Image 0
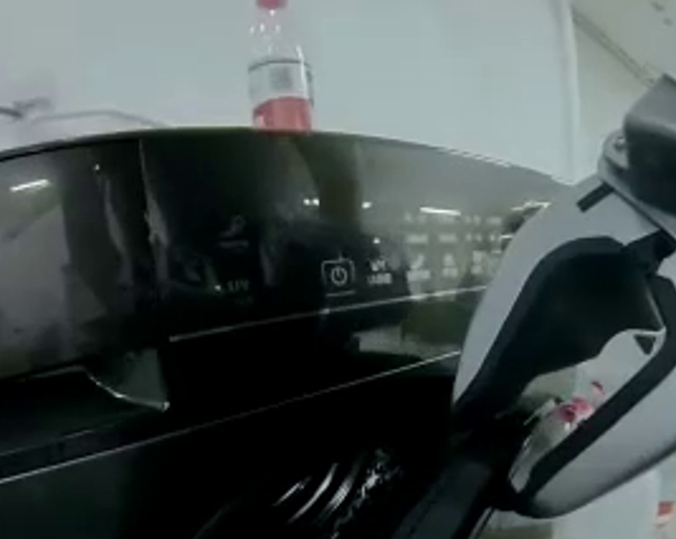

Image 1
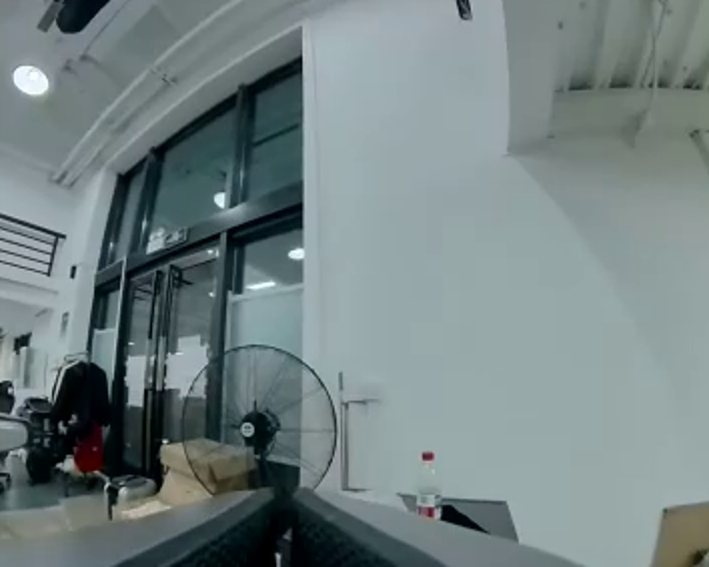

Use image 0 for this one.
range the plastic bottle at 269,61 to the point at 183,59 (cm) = 67
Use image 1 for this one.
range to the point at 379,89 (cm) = 193
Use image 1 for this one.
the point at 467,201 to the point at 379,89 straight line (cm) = 102
